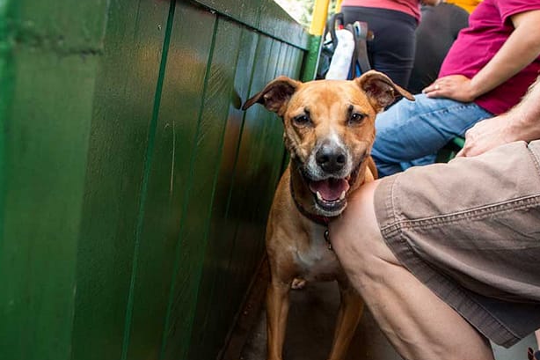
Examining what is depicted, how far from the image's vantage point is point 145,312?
951mm

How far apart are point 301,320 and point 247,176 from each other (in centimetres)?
94

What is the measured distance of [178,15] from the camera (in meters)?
0.78

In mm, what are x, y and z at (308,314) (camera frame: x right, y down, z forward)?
(203, 709, 2436)

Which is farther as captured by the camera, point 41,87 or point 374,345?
point 374,345

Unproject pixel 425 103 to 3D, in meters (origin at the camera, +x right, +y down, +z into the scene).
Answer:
(0.84, -0.41, 2.41)

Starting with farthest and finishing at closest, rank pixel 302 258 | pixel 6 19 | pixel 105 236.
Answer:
pixel 302 258 → pixel 105 236 → pixel 6 19

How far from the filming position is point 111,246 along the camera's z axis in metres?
0.72

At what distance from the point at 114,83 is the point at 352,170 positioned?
113 centimetres

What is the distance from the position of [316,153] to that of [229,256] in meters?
0.54

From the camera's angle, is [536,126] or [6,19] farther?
[536,126]

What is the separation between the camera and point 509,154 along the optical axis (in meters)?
1.07

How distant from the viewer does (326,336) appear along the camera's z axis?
7.52 feet

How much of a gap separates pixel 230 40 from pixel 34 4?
88cm

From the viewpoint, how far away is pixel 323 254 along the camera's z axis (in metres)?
1.75

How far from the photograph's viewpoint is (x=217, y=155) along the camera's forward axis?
4.17 feet

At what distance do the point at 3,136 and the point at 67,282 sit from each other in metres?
0.18

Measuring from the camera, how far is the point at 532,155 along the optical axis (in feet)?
3.40

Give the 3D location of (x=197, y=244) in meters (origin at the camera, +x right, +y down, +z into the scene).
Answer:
(-0.20, 0.17, 1.26)

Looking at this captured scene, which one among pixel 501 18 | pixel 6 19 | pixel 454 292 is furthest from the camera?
pixel 501 18

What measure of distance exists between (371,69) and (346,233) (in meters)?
2.01

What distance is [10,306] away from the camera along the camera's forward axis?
1.20ft

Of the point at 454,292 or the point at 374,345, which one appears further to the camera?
the point at 374,345
